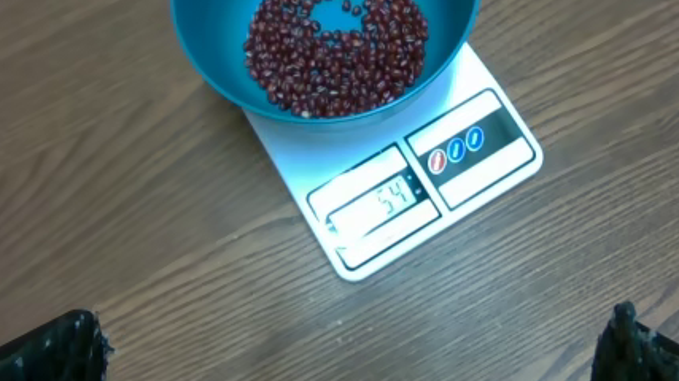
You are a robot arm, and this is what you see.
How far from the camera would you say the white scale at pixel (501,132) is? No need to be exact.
33 cm
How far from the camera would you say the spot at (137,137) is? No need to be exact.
37 cm
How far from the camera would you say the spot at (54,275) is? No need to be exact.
35 cm
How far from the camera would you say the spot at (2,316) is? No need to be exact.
35 cm
